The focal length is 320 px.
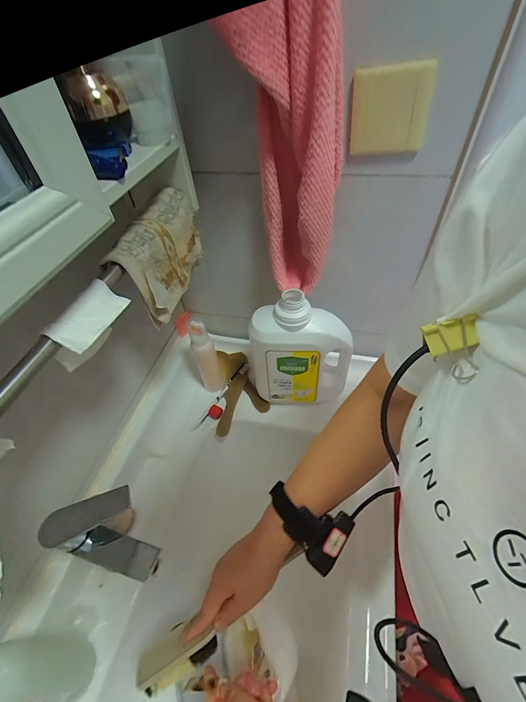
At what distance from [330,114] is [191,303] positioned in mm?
452

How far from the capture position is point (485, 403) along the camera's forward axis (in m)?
0.185

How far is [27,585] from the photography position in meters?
0.422

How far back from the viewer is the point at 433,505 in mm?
200

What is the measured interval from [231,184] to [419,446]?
1.463 feet

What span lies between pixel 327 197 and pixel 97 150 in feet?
0.883

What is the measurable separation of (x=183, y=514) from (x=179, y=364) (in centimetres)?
30.3

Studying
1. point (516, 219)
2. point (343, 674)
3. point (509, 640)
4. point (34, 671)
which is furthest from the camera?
point (343, 674)

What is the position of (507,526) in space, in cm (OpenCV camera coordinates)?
(12.5, 9.0, 16.2)

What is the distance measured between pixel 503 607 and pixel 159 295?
15.24 inches

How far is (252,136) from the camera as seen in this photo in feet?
1.951

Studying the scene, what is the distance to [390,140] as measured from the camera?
1.279ft

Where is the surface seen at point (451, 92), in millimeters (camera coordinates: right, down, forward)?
(208, -285, 351)

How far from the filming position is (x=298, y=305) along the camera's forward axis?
484 mm

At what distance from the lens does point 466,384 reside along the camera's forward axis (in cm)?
20.4

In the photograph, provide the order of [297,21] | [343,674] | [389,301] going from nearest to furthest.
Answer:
[297,21] < [343,674] < [389,301]

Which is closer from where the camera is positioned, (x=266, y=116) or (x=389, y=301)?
(x=266, y=116)

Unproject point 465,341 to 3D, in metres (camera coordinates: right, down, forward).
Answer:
(0.131, -0.006, 0.206)

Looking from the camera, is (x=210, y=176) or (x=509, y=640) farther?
(x=210, y=176)

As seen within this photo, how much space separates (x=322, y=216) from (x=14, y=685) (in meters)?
0.607

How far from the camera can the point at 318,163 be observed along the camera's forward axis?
0.367 m

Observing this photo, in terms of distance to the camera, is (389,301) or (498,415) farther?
(389,301)

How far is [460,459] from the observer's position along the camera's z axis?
0.191 meters
